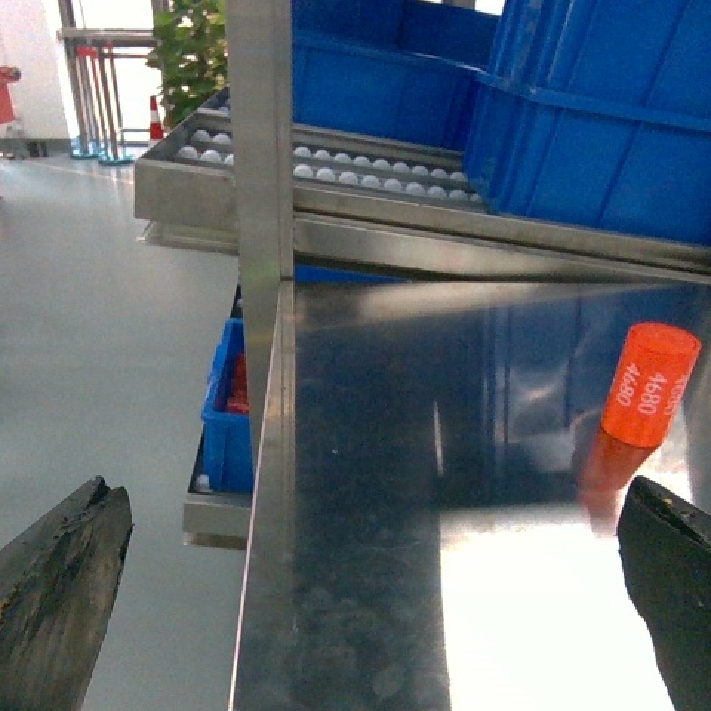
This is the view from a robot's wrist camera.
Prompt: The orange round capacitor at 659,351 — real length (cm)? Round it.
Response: 9

